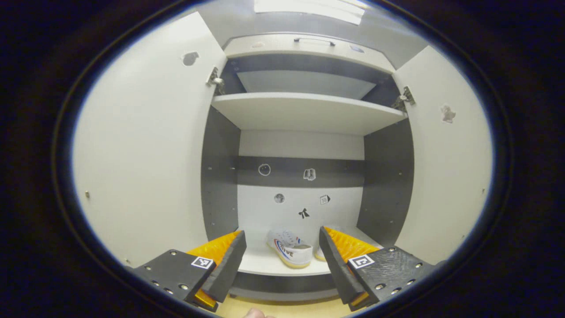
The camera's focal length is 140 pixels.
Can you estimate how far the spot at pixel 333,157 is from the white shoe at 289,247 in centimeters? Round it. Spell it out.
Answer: thirty-nine centimetres
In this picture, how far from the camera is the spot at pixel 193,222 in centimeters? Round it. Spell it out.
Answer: twenty-one centimetres
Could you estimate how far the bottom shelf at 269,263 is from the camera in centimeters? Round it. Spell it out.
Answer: twenty-nine centimetres
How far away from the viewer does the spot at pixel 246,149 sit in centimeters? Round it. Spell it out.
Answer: fifty-three centimetres
